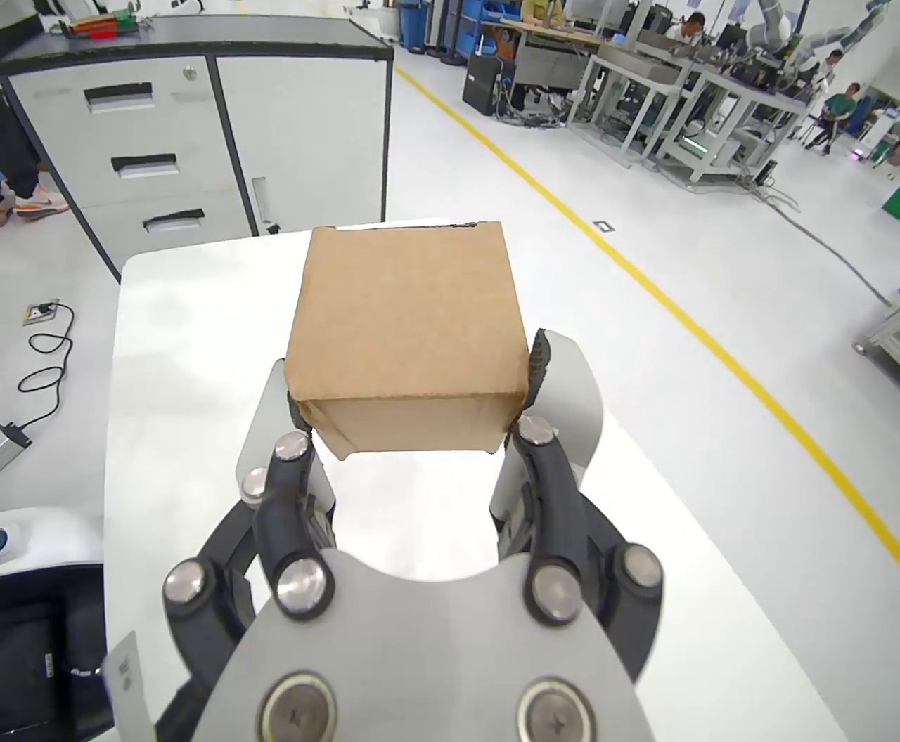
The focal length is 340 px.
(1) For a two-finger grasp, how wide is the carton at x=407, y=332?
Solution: 0.073 metres
